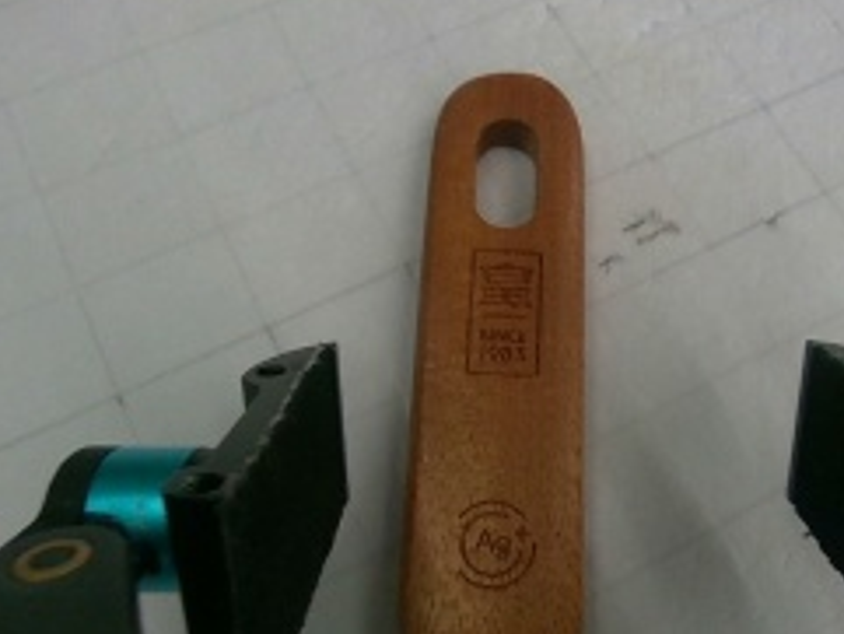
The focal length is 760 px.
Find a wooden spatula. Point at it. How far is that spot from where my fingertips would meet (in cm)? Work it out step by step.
Where the fingertips would meet: pixel (549, 411), depth ≈ 11.2 cm
Wooden spatula: pixel (492, 551), depth ≈ 10.1 cm
Ahead = object depth - fingertip depth = 10.1 - 11.2 = -1.1 cm
Right of the fingertips ≈ -0.9 cm
Down from the fingertips ≈ 1.8 cm
Total distance = sqrt(ahead^2 + right^2 + down^2) = sqrt((-1.1)^2 + (-0.9)^2 + 1.8^2) = 2.3 cm
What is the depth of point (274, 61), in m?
0.14
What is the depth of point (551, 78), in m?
0.14
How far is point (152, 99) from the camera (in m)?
0.13
